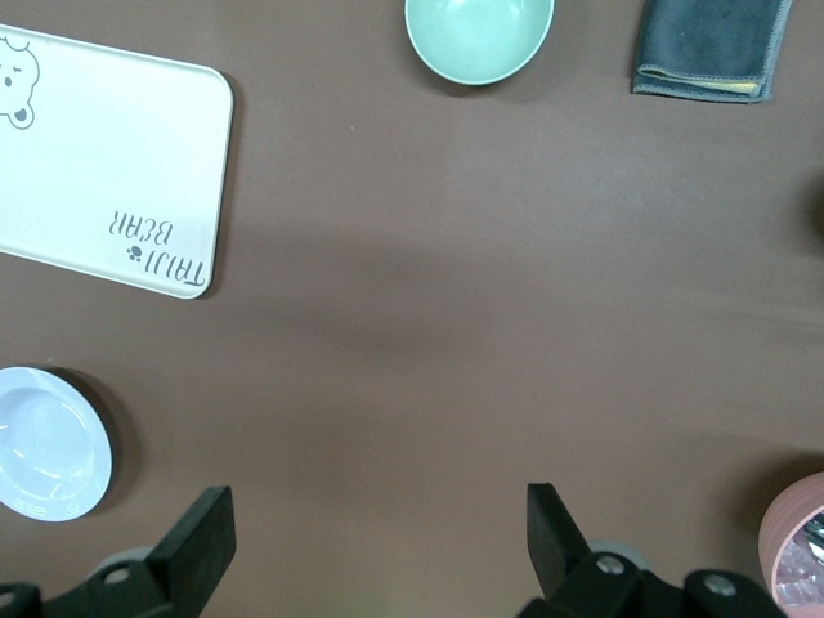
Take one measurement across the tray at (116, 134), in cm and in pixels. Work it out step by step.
True span ≈ 26.8 cm
Opposite edges: (81, 270), (126, 52)
Span in pixels = √((126 − 81)² + (270 − 52)²) = 223 px
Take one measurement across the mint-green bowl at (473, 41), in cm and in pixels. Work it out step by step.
True span ≈ 12.2 cm
Opposite edges: (411, 42), (542, 42)
Span in pixels = 542 − 411 = 131 px
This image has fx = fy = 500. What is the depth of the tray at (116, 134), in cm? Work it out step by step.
Distance from the camera = focal length × true span / span in pixels = 500 × 26.8 / 223 = 60.1 cm
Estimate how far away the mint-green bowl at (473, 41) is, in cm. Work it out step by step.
Distance from the camera = focal length × true span / span in pixels = 500 × 12.2 / 131 = 46.6 cm
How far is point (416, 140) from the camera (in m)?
0.53
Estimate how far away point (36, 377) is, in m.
0.63
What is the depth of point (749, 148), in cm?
48.3
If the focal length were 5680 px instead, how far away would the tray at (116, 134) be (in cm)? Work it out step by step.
Distance from the camera = focal length × true span / span in pixels = 5680 × 26.8 / 223 = 682.6 cm
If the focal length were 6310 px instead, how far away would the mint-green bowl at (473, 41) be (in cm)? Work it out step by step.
Distance from the camera = focal length × true span / span in pixels = 6310 × 12.2 / 131 = 587.6 cm
